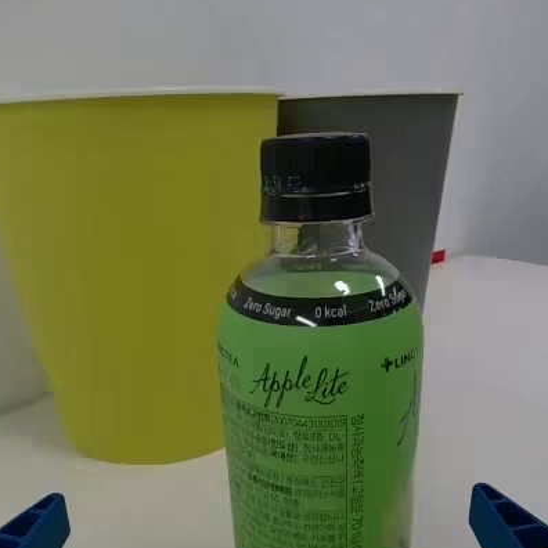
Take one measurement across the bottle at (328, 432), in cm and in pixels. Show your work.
Physical size ~ 5.9 cm
Edges: (224, 432), (417, 432)
Apparent size = 417 - 224 = 193 px
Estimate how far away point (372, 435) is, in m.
0.15
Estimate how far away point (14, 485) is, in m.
0.35
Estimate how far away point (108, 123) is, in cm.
26.2
